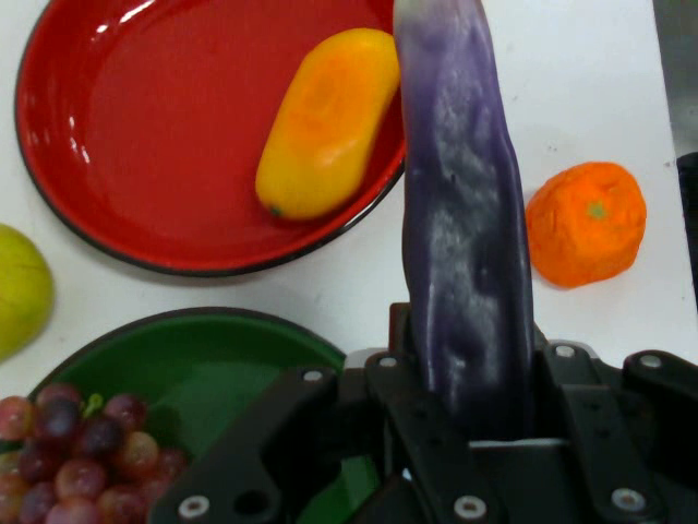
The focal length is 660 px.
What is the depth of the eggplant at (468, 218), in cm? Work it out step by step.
Real span ≈ 2.9 cm
Endpoints: (403, 225), (524, 213)
Apparent span = √((524 - 403)² + (225 - 213)²) = 122 px
Depth = focal length · real span / apparent span = 660 · 2.9 / 122 = 15.7 cm
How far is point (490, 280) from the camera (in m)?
0.16
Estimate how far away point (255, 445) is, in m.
0.12
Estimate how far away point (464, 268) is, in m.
0.16
